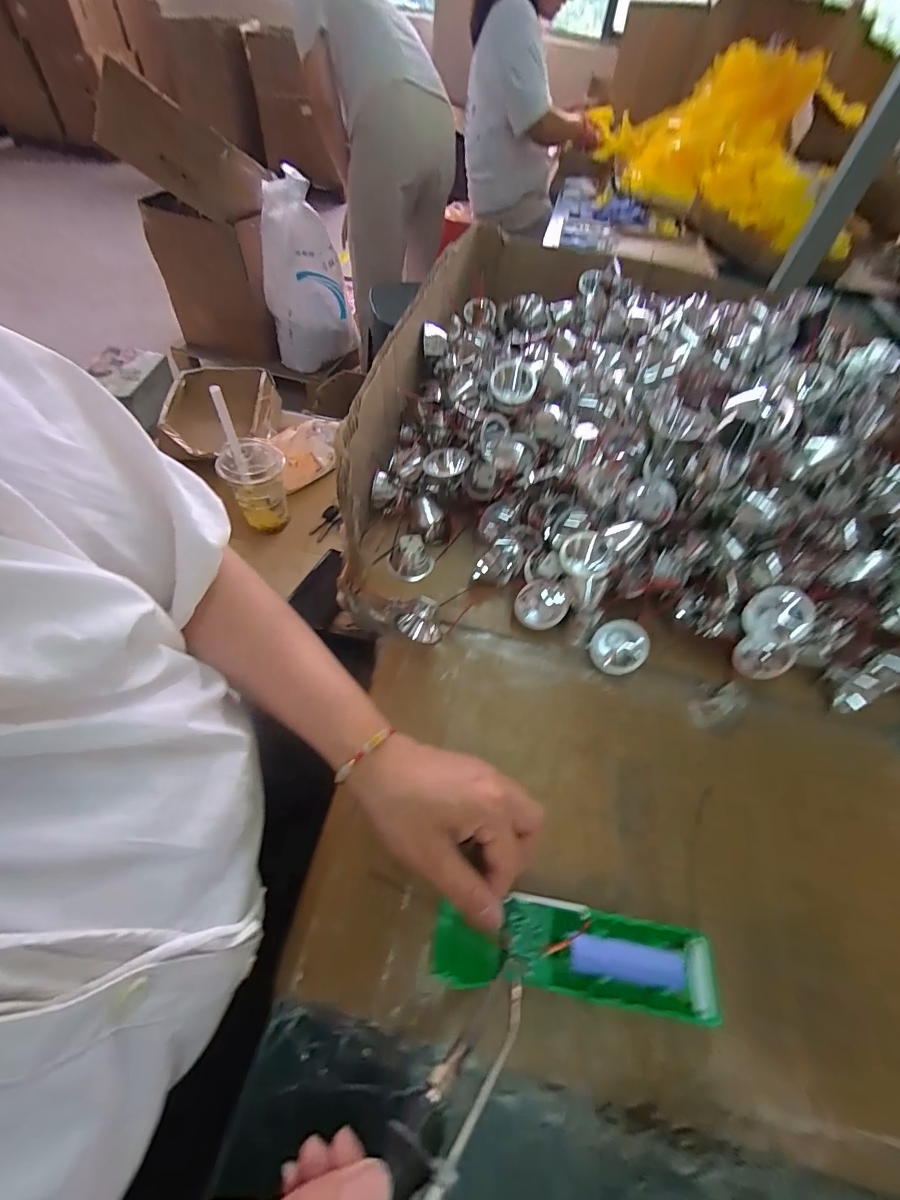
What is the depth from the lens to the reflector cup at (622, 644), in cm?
36.2
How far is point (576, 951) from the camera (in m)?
0.233
